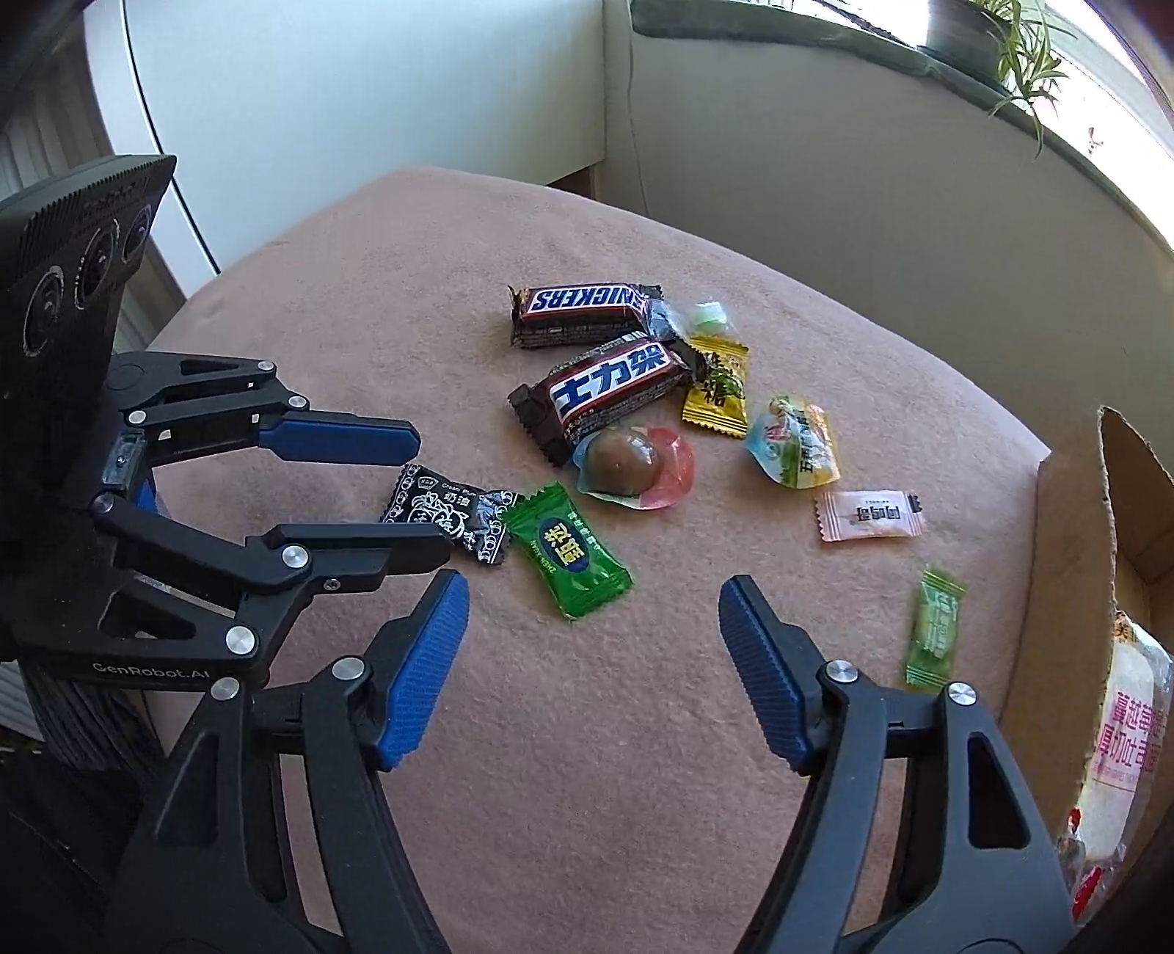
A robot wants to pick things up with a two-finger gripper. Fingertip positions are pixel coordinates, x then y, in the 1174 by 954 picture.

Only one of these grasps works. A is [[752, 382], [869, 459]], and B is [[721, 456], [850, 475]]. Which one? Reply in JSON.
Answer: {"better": "B", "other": "slips"}

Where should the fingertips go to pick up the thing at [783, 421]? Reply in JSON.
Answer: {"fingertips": [[729, 414], [856, 492]]}

